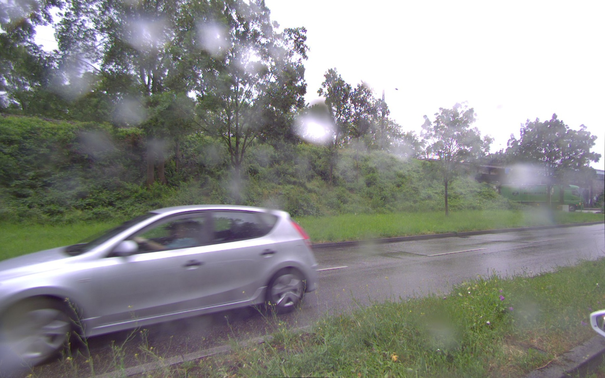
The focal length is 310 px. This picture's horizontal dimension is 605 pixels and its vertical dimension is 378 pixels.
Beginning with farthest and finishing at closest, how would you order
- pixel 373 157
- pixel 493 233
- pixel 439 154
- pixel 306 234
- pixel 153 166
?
pixel 373 157 > pixel 439 154 > pixel 153 166 > pixel 493 233 > pixel 306 234

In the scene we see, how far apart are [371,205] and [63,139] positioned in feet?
63.0

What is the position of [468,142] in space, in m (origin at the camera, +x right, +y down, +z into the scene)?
(10.73, -3.07, 20.41)

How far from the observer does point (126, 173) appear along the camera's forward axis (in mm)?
16699

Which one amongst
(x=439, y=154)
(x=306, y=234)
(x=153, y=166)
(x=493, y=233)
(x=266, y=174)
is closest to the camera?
(x=306, y=234)

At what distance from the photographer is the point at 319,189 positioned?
2231cm

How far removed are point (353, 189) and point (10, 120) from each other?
22477 millimetres

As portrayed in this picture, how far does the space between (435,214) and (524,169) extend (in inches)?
611

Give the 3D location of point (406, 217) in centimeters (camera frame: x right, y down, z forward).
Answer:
(599, 148, 1831)

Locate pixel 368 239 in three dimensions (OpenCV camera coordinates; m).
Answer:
(2.46, 1.79, 11.93)

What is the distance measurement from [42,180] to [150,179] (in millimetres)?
4690

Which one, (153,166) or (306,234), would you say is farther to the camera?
(153,166)

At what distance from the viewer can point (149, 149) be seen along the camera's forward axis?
17.2m

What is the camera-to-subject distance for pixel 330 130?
23.4m

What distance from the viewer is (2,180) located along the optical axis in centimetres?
1418

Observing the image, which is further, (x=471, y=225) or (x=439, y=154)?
(x=439, y=154)

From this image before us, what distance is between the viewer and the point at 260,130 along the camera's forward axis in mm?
12966

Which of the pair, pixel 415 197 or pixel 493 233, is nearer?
pixel 493 233

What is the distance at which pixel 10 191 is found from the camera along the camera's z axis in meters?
13.5

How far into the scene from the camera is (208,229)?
380 cm

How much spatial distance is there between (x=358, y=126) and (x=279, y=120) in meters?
14.9

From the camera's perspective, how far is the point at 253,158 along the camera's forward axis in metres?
21.2

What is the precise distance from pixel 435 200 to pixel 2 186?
2718 centimetres
